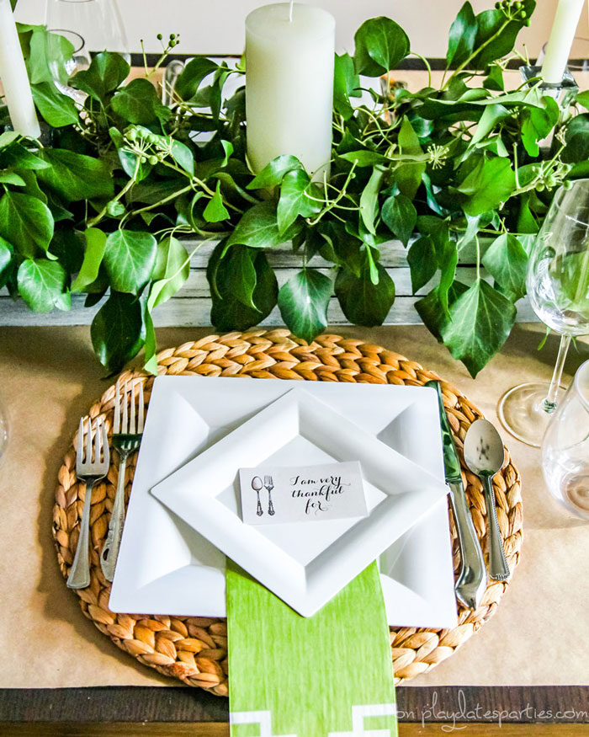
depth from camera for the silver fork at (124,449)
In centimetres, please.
About 83.0 cm
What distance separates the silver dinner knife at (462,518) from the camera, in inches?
About 30.9 in
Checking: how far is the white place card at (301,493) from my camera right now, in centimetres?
About 79.5 cm
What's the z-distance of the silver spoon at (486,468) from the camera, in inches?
About 32.5 in
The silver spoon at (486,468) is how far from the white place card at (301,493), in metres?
About 0.155 m
